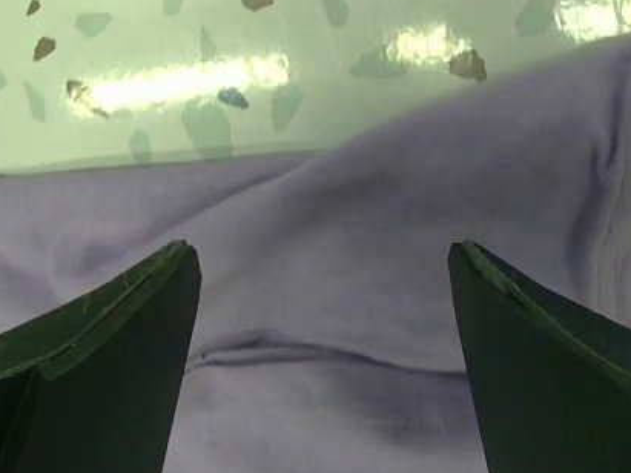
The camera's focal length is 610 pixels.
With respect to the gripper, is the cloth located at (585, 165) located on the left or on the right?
right
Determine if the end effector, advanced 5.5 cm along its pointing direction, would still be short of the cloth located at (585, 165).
nope
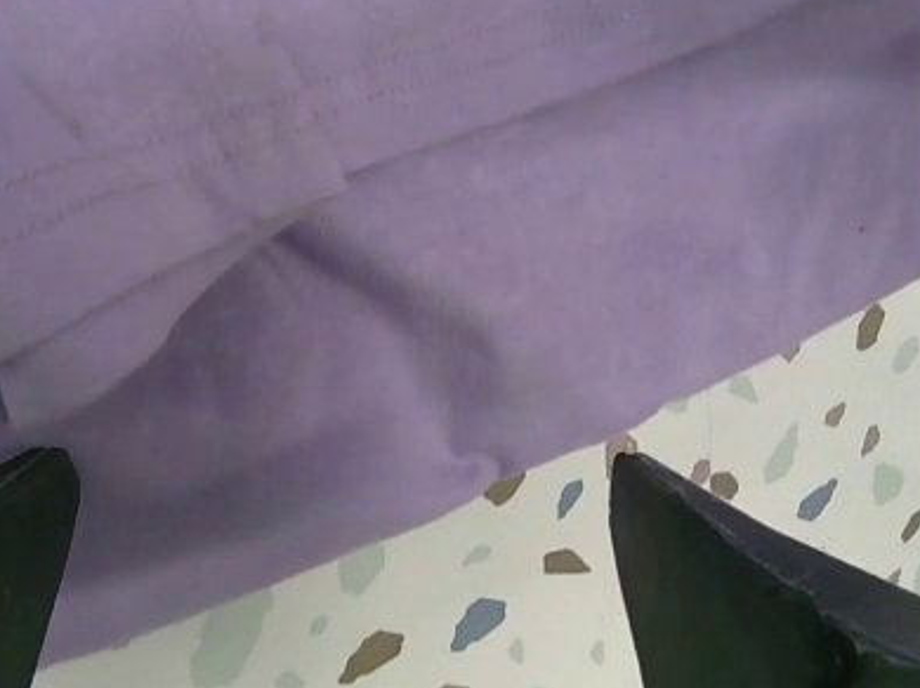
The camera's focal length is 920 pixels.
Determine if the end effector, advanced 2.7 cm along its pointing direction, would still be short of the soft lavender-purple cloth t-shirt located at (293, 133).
yep
